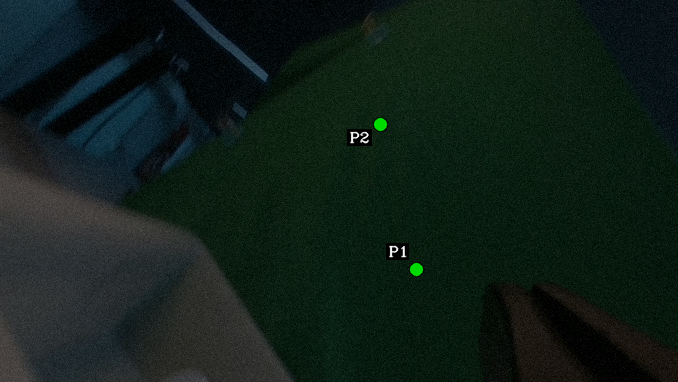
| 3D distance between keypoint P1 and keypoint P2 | 0.207 m |
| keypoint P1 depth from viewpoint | 0.656 m |
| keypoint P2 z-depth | 0.672 m |
